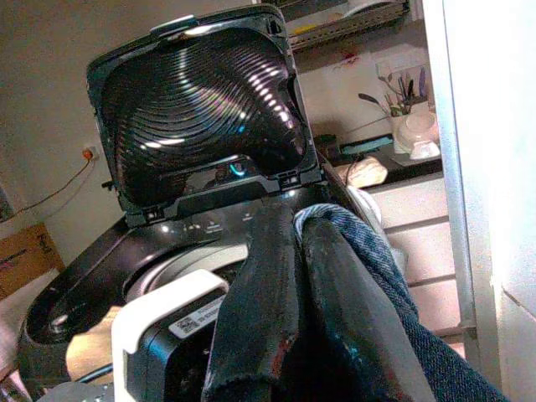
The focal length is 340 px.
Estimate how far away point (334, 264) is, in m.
0.069
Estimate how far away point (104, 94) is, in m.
0.780
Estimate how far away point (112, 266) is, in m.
0.673
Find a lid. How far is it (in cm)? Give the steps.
Location: (203, 127)
Edge pixels: (101, 137), (298, 88)
Span in pixels = sqrt((298 - 101)^2 + (137 - 88)^2) = 203 px
True span: about 47.3 cm
Depth = focal length * true span / span in pixels = 340 * 47.3 / 203 = 79.2 cm
